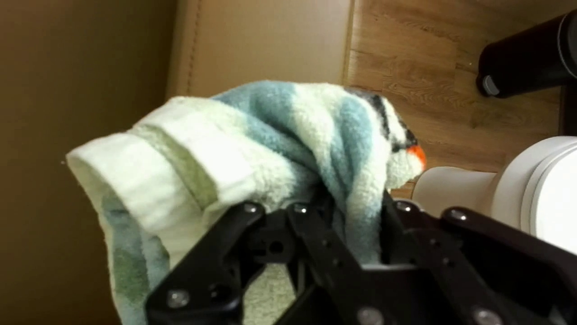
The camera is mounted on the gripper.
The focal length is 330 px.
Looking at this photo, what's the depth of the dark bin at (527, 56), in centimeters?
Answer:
approximately 101.3 cm
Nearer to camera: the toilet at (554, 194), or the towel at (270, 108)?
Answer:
the towel
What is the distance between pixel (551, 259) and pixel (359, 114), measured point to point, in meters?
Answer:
approximately 0.081 m
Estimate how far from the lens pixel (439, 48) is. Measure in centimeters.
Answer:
approximately 110.2 cm
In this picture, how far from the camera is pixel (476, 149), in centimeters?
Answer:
approximately 114.9 cm
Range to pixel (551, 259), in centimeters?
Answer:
approximately 10.0 cm
